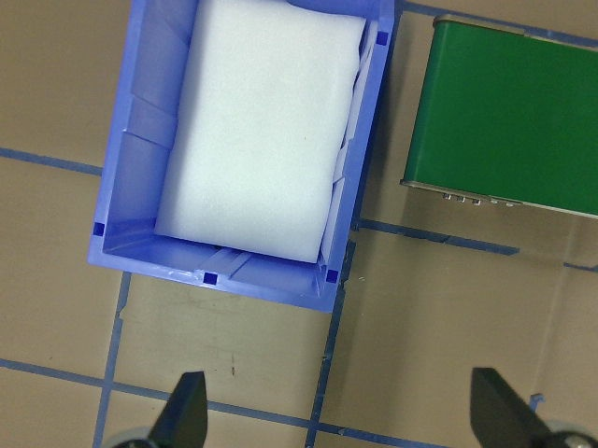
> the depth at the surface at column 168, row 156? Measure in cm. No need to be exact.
Roughly 45 cm.
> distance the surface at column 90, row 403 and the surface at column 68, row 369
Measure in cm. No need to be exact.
About 5 cm apart.
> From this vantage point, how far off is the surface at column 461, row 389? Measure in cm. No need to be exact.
It's about 49 cm away.
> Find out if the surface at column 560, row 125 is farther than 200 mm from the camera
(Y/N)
Y
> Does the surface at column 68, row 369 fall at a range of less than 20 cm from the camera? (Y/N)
N
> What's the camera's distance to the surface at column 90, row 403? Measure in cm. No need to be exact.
Depth: 50 cm.
